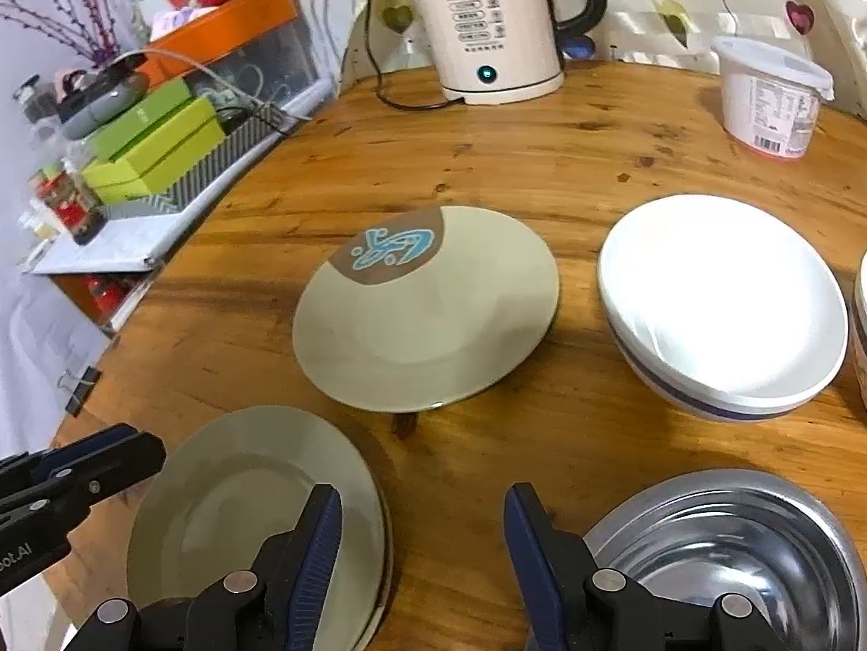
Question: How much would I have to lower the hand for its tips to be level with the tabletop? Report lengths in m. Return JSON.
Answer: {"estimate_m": 0.060}

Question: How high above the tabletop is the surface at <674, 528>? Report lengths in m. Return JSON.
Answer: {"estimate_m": 0.028}

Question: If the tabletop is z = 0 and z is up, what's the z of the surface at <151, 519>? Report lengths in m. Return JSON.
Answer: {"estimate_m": 0.017}

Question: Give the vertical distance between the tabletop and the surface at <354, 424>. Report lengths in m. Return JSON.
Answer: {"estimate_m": 0.000}

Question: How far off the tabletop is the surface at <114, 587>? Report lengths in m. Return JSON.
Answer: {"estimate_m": 0.000}

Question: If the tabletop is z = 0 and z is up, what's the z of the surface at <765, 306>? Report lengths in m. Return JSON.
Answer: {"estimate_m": 0.036}

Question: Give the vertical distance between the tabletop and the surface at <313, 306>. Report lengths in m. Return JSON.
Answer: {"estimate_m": 0.018}

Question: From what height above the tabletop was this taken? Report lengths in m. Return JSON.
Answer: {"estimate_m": 0.183}

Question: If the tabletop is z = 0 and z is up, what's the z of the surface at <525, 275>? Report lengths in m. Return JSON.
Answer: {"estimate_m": 0.016}

